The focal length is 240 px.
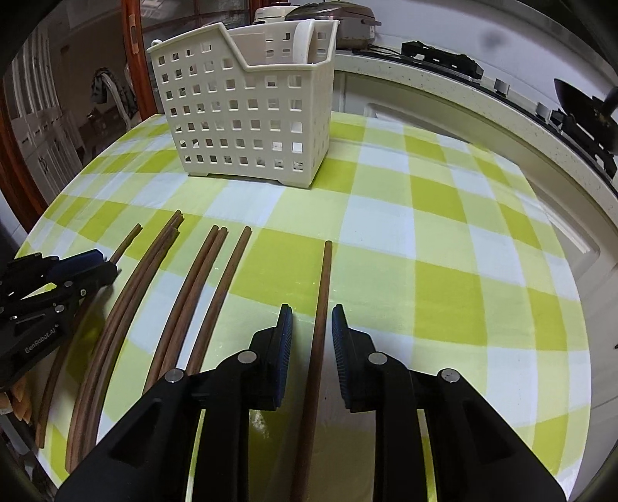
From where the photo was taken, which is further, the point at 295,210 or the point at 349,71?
the point at 349,71

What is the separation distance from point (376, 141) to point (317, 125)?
139 mm

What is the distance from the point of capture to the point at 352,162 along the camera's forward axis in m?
0.237

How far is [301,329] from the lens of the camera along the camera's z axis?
5.08 inches

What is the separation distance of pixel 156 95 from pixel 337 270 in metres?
1.238

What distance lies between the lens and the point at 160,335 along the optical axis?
12.2 centimetres

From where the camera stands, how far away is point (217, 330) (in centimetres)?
12.7

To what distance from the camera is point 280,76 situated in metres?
0.126

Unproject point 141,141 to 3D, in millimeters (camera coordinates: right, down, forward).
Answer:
(-312, -211, 320)

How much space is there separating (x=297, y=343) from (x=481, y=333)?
12.0 centimetres

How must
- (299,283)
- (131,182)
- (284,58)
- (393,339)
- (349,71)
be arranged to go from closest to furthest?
(393,339)
(299,283)
(284,58)
(131,182)
(349,71)

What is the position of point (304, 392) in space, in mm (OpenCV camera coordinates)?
(-3, 70, 107)

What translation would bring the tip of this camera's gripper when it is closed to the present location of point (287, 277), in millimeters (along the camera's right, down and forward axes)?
(-16, -22, 20)

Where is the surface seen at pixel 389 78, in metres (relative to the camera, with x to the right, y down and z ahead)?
(0.149, -0.337, 0.345)

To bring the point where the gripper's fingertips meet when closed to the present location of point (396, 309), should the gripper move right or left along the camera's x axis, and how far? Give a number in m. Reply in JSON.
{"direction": "right", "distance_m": 0.051}

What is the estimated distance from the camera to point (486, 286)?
0.144m

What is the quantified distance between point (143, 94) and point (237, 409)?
1246 mm

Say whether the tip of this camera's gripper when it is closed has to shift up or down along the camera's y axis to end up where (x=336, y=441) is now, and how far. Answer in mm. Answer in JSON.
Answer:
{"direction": "down", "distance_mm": 55}

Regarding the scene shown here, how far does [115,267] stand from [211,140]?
13.8cm

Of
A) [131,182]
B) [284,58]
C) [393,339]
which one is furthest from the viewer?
[131,182]

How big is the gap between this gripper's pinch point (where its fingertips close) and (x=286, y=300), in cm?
2.2

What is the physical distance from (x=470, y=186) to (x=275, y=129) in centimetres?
22.1

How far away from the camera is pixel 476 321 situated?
12.8 cm

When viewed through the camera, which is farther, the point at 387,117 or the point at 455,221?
the point at 387,117

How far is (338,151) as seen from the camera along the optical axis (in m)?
0.251

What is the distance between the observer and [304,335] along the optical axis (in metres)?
0.127

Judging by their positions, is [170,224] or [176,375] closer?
[176,375]
